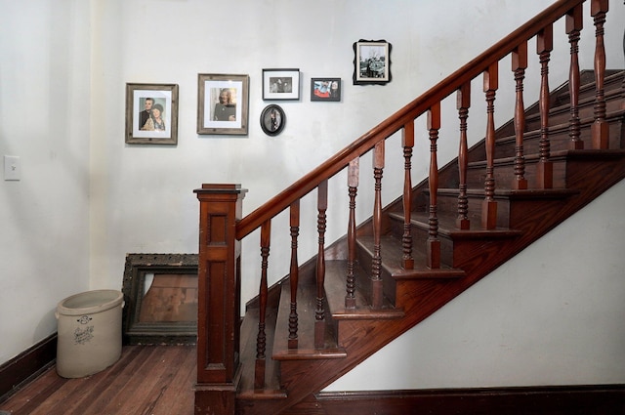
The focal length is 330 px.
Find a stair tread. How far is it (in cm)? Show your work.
Pixel: (452, 228)
Endpoints: (389, 214), (520, 234)
Span in the image = √((520 − 389)² + (234 − 214)²) = 133 px
Actual span ≈ 59.2 cm
Depth = focal length × actual span ÷ span in the image = 330 × 59.2 ÷ 133 = 146.9 cm
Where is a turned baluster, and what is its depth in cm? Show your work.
Pixel: (262, 311)
Endpoints: (258, 387), (268, 221)
Span in the image = √((268 − 258)² + (387 − 221)²) = 166 px
Actual span ≈ 70.0 cm
Depth = focal length × actual span ÷ span in the image = 330 × 70.0 ÷ 166 = 139.2 cm
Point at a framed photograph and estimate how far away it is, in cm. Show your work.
Pixel: (160, 299)
Endpoints: (156, 344), (163, 254)
Span in the image = √((163 − 156)² + (344 − 254)²) = 90 px
Actual span ≈ 56.5 cm
Depth = focal length × actual span ÷ span in the image = 330 × 56.5 ÷ 90 = 207.2 cm
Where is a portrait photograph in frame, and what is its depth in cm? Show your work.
Pixel: (151, 113)
Endpoints: (150, 84), (152, 144)
Span in the image = √((152 − 150)² + (144 − 84)²) = 60 px
Actual span ≈ 38.3 cm
Depth = focal length × actual span ÷ span in the image = 330 × 38.3 ÷ 60 = 210.6 cm
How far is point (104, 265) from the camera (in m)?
2.110
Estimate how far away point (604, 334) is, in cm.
142.0
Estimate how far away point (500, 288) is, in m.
1.417
